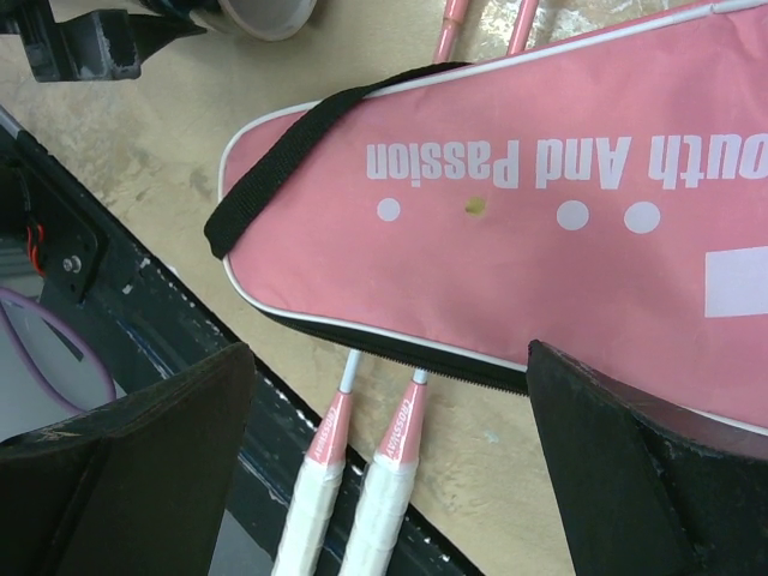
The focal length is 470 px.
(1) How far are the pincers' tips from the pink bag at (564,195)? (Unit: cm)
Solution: 9.2
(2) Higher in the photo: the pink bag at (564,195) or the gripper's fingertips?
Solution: the pink bag at (564,195)
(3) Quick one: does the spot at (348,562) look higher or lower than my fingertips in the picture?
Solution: lower
